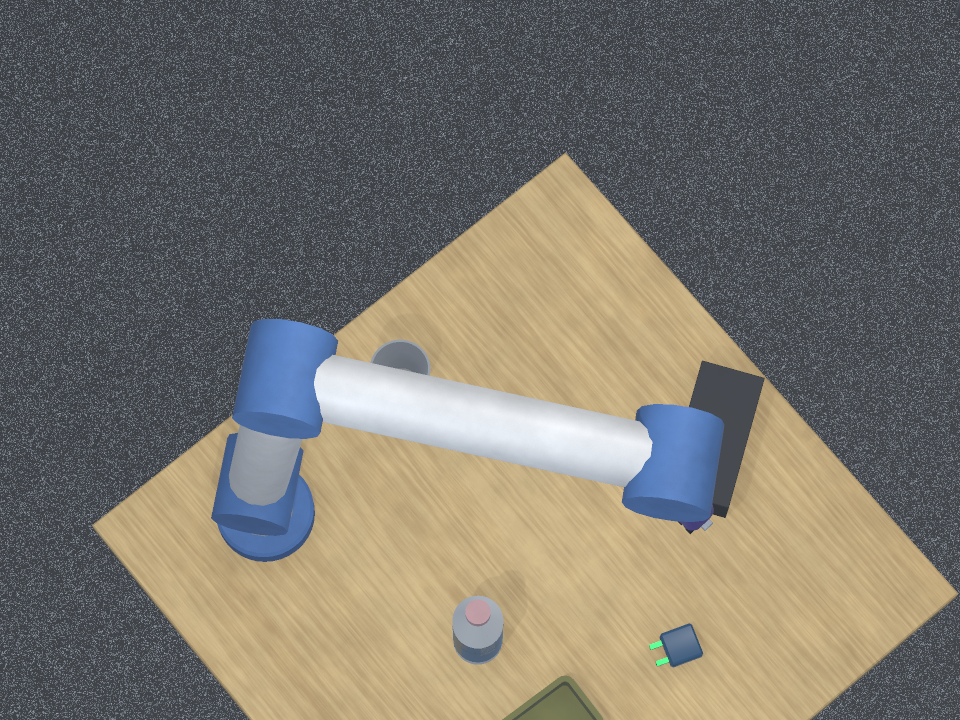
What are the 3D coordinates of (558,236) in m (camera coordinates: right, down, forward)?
(0.101, -0.159, 3.978)

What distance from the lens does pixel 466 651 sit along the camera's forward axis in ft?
12.327

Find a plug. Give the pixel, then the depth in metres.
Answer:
[679, 646], 3.812 metres

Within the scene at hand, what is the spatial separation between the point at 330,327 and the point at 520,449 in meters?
1.565

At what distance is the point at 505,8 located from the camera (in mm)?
4907

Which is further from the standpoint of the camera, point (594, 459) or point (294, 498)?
point (294, 498)

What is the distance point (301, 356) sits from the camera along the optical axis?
3201 millimetres

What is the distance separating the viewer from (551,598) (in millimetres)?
3846

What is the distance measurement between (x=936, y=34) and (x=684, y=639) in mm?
1459

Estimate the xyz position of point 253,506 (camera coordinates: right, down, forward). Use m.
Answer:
(-0.269, 0.174, 3.670)

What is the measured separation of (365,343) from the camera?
393.8 centimetres

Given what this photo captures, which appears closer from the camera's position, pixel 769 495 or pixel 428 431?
pixel 428 431

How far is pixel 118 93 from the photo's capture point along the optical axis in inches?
191.59

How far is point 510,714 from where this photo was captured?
12.385 feet

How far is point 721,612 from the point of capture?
151.21 inches

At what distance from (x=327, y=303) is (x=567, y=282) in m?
0.881

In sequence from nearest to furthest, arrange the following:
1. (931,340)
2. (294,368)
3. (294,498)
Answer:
1. (294,368)
2. (294,498)
3. (931,340)

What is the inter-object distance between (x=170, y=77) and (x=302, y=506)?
48.69 inches
